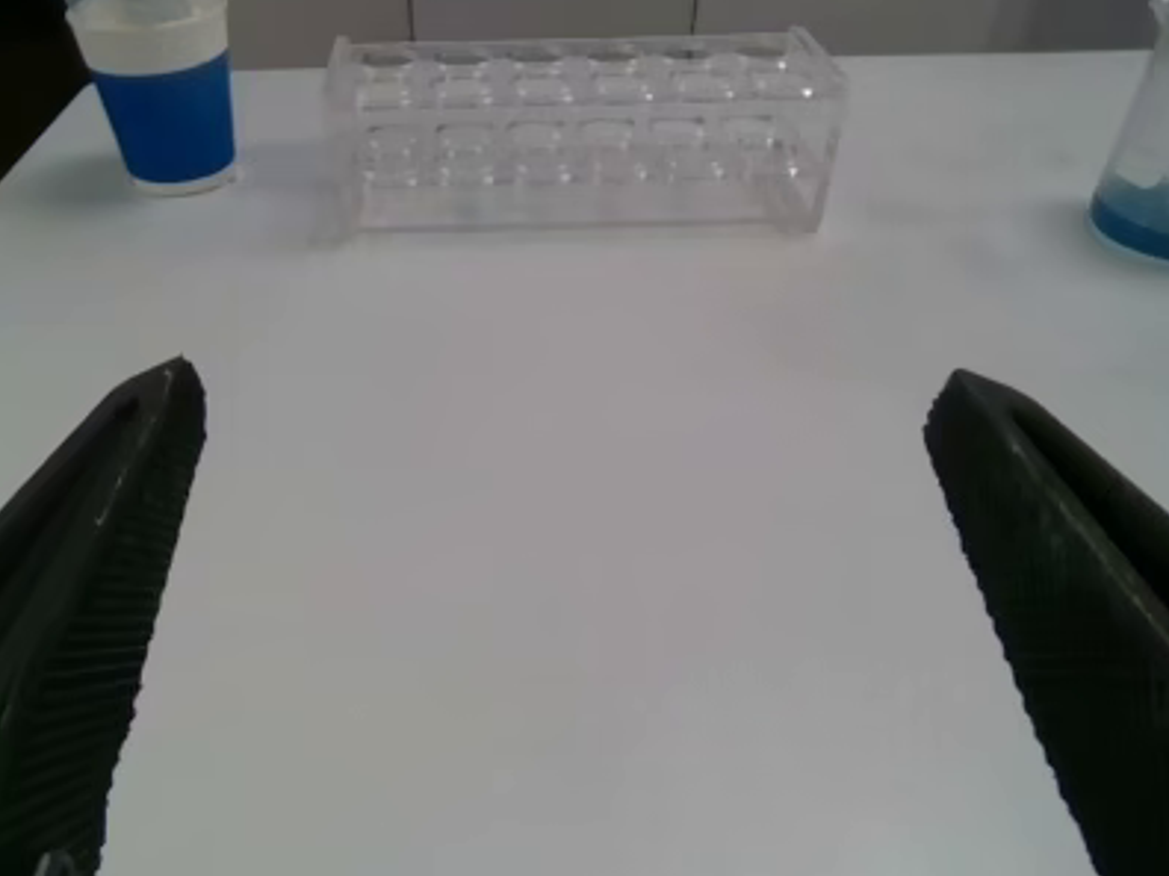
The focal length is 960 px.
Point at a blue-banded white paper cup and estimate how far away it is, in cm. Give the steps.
Position in the image: (160, 63)
Opposite edges: (149, 24), (170, 193)
Apparent size = √((170 - 149)² + (193 - 24)²) = 170 px
Actual size ≈ 8.6 cm
Depth = focal length · actual size / apparent size = 960 · 8.6 / 170 = 48.6 cm
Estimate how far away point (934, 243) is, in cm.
45.5
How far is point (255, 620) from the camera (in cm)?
28.9
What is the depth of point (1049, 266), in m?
0.436
